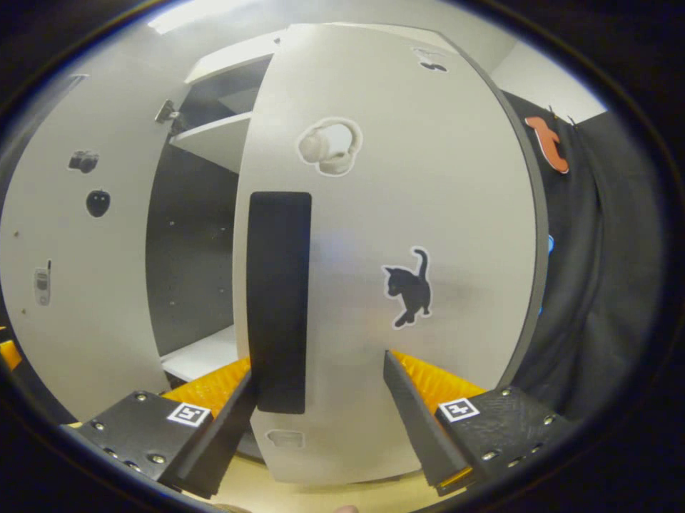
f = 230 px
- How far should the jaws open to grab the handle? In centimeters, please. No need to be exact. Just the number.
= 3
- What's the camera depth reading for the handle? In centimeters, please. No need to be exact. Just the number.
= 11
